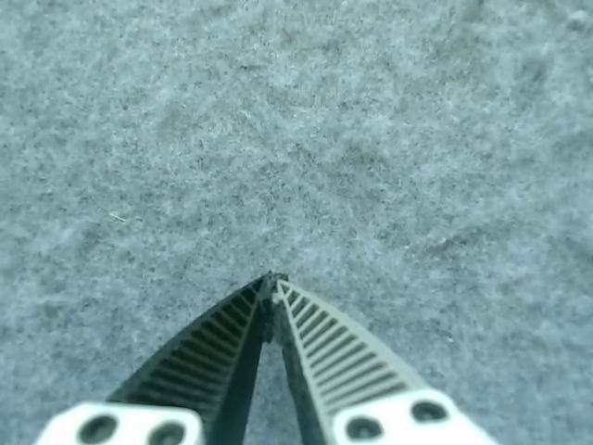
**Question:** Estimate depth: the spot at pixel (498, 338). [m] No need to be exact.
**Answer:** 0.13

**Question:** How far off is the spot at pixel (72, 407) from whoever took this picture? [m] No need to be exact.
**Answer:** 0.14

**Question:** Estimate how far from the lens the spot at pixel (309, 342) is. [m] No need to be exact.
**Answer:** 0.10

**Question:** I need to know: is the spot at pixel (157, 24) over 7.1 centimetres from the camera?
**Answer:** Yep.

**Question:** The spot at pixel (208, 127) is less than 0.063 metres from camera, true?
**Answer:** Nope.

